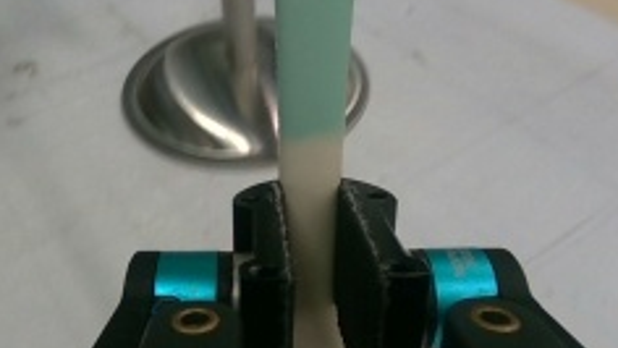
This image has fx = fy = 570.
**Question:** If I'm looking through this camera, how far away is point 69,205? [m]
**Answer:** 0.276

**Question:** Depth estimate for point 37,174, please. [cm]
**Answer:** 29.1

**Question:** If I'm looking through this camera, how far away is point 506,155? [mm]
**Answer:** 309

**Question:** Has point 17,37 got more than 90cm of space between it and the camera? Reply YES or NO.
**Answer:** NO

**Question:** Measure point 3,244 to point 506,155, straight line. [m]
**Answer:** 0.257

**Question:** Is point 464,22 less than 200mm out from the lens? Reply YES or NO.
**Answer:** NO

